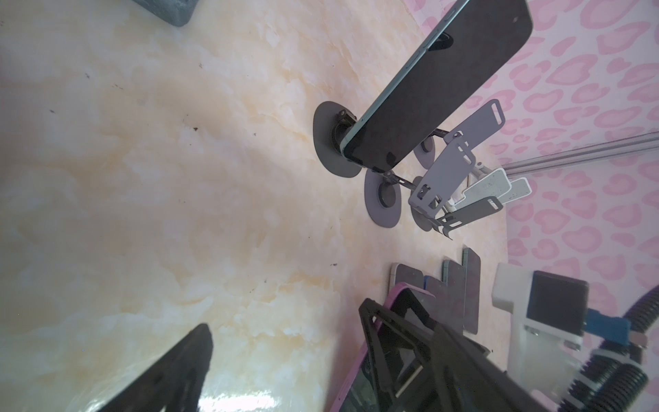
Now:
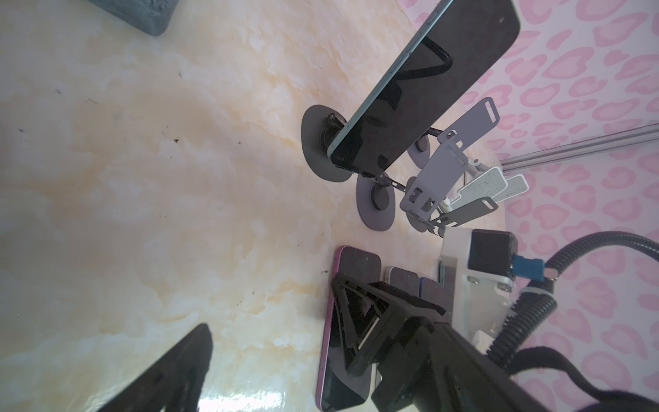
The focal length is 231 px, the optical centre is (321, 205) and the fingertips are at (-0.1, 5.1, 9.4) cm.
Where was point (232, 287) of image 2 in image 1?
[246, 275]
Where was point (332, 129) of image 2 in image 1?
[343, 126]
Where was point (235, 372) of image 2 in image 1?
[247, 358]
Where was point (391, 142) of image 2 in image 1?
[399, 141]
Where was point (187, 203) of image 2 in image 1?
[204, 190]
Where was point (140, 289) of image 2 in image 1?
[158, 272]
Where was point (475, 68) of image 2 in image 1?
[479, 73]
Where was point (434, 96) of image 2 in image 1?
[438, 99]
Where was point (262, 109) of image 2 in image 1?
[276, 102]
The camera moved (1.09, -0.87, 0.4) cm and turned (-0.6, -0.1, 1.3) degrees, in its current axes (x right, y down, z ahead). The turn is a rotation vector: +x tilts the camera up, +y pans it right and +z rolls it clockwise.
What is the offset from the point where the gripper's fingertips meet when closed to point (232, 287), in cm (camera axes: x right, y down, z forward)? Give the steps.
Same point in image 1: (246, 275)
Lens distortion: small
Without the rotation = (246, 275) rotated by (0.6, 0.1, -1.3) degrees = (248, 274)
Shift in x = 248 - 232 = 16 px
Pixels from centre = 248 - 321 = -73 px
Depth = (focal length · move right - pixels from centre · move ahead) / shift = (231 · 1.09 - (-73) · 0.4) / 16 = (251.79 - (-29.2)) / 16 = 280.99 / 16 = 17.6 cm
Right of the camera ≈ -6.7 cm
Down from the camera ≈ 5.8 cm
Offset = (right, down, depth) - fingertips = (-6.7, 5.8, 17.6) - (-0.1, 5.1, 9.4) = (-6.6, 0.7, 8.2) cm
Would closing now pinch that exact spot? no
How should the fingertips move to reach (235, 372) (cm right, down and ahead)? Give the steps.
Same point in image 1: (247, 358)
Lens distortion: small
Without the rotation = (247, 358) rotated by (0.6, 0.1, -1.3) degrees = (251, 356)
Shift in x = 251 - 235 = 16 px
Pixels from centre = 251 - 321 = -70 px
Depth = (focal length · move right - pixels from centre · move ahead) / shift = (231 · 1.09 - (-70) · 0.4) / 16 = (251.79 - (-28)) / 16 = 279.79 / 16 = 17.5 cm
Right of the camera ≈ -6.5 cm
Down from the camera ≈ 11.8 cm
Offset = (right, down, depth) - fingertips = (-6.5, 11.8, 17.5) - (-0.1, 5.1, 9.4) = (-6.4, 6.7, 8.1) cm
Would closing now pinch that exact spot? no
